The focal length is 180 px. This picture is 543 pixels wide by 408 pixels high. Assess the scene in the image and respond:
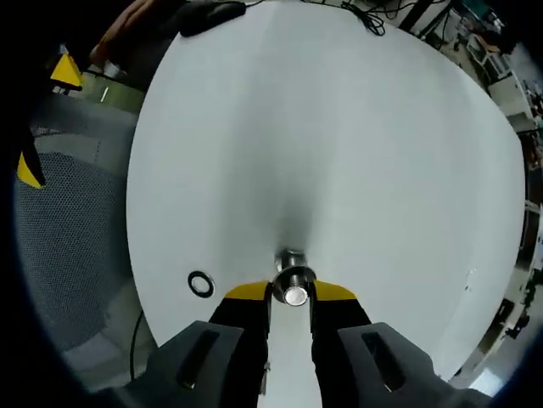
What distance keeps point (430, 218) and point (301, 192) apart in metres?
0.175

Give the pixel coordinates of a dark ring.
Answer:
[201, 284]

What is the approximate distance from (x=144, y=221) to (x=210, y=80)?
0.192m

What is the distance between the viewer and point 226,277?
17.7cm

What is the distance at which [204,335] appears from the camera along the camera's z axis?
49 millimetres

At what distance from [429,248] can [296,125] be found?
23.1cm

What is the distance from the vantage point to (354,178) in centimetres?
17.4

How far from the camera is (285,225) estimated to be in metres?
0.175

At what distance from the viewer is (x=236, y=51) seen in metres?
0.167

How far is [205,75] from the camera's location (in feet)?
0.553

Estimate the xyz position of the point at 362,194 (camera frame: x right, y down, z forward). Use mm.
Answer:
(82, -9, 174)

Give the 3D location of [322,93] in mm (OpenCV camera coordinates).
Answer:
(43, -121, 170)

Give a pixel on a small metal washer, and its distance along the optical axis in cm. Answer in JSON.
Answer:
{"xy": [280, 287], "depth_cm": 12.3}

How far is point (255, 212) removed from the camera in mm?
174

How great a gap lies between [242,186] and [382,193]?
0.483 ft

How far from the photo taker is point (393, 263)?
17.8 centimetres
